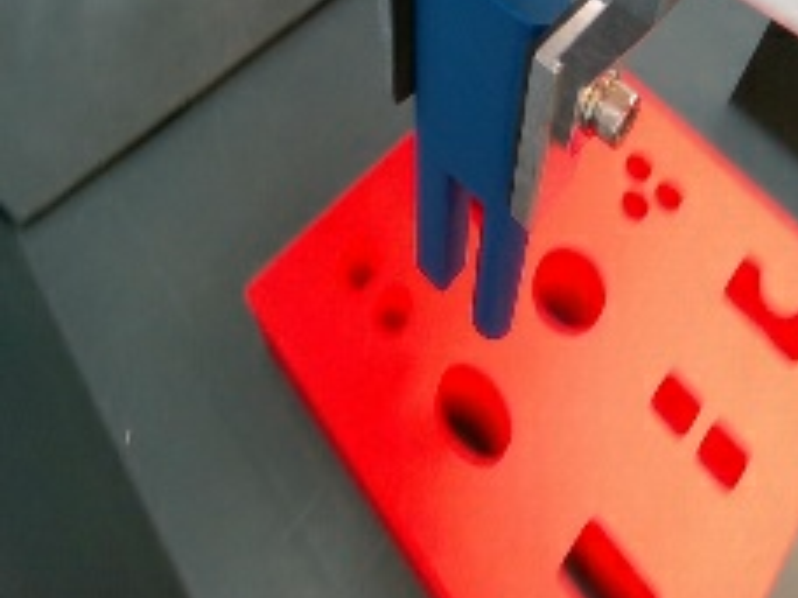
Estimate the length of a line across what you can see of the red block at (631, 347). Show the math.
Actual size ~ 23.5 cm
Opposite edges: (407, 554), (778, 213)
Size in pixels = sqrt((778 - 407)**2 + (554 - 213)**2) = 504 px
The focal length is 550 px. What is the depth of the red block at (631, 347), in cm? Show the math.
Distance = focal length * actual size / size in pixels = 550 * 23.5 / 504 = 25.6 cm
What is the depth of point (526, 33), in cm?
11.6
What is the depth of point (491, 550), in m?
0.223
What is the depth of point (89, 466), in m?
0.247
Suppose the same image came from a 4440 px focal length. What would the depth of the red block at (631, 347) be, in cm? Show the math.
Distance = focal length * actual size / size in pixels = 4440 * 23.5 / 504 = 207.0 cm
